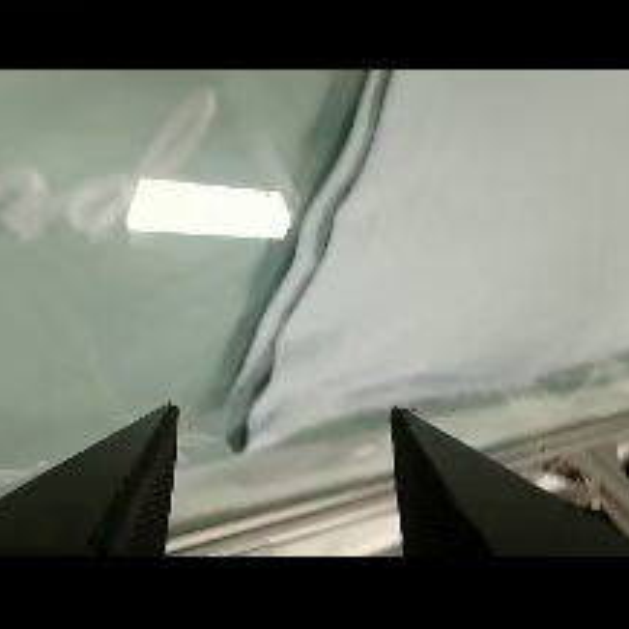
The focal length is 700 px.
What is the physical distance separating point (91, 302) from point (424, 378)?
181mm

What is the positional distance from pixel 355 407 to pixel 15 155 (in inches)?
7.81

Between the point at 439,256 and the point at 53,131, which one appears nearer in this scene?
the point at 53,131

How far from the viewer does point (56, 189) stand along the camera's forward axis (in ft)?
0.53

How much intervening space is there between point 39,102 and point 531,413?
374 millimetres

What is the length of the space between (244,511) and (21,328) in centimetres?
18.4

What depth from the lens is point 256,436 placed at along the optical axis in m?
0.29

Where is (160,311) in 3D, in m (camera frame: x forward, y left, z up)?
(0.206, 0.046, 0.001)

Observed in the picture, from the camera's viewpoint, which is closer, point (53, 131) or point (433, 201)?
point (53, 131)

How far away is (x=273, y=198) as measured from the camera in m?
0.20

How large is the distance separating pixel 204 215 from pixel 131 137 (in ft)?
0.11

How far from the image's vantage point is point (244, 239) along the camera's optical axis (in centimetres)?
20.2

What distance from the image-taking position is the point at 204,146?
6.80 inches

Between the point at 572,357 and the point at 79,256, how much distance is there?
313 millimetres

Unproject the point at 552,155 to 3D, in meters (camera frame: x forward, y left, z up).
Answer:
(0.251, -0.084, 0.057)

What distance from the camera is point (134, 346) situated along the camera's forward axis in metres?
0.21

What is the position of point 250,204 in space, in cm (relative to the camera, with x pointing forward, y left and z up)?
(19.4, 1.8, 3.1)

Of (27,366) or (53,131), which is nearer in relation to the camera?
(53,131)

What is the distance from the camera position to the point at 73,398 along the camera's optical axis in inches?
8.42

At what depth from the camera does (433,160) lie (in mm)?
220

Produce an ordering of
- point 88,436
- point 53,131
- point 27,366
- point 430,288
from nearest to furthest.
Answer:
point 53,131 → point 27,366 → point 88,436 → point 430,288

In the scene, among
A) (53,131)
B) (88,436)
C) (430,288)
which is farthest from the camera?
(430,288)

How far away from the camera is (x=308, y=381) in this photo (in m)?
0.28
